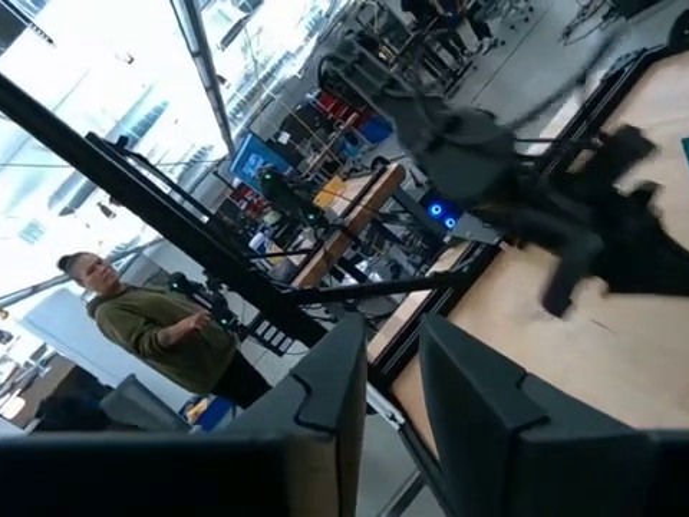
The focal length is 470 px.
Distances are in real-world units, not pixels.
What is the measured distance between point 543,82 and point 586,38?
47.7 centimetres

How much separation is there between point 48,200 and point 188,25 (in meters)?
2.073

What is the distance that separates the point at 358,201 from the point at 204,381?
114.3cm

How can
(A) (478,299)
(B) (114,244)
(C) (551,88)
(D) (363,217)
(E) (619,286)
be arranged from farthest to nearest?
(B) (114,244) > (C) (551,88) > (D) (363,217) > (A) (478,299) > (E) (619,286)

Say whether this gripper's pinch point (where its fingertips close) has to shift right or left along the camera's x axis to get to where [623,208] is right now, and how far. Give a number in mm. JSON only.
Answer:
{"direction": "right", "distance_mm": 197}

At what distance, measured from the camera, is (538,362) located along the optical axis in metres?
0.526

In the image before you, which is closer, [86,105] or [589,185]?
[589,185]

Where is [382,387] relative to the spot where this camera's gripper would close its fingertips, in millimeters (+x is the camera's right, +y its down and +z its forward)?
(50, 191, 650)

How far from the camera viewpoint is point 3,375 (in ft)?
13.463

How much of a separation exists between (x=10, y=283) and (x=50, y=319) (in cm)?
45.3

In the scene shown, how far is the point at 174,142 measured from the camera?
177.79 inches

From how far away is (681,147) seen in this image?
0.571 meters

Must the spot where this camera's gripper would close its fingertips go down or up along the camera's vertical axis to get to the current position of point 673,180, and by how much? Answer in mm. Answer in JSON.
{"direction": "up", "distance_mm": 111}

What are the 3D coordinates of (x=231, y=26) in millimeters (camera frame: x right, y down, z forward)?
(-1058, -2183, 4379)

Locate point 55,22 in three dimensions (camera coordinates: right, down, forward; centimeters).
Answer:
(-157.1, -128.4, 253.5)

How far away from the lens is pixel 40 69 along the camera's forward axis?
2.731 m

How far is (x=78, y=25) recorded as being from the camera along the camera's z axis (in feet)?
8.907

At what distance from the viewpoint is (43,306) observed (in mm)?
4257

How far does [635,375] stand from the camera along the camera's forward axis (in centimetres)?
41.6

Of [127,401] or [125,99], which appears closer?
[127,401]

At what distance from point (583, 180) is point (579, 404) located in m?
0.336

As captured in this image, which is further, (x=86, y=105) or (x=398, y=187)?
(x=86, y=105)

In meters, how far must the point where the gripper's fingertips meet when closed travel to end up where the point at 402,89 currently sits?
0.379

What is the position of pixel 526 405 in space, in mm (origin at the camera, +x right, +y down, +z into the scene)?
(25, 21, 64)

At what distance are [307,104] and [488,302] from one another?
4.338 meters

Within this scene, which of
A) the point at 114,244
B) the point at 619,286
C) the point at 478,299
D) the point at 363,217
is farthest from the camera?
the point at 114,244

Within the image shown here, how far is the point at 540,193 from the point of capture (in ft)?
1.176
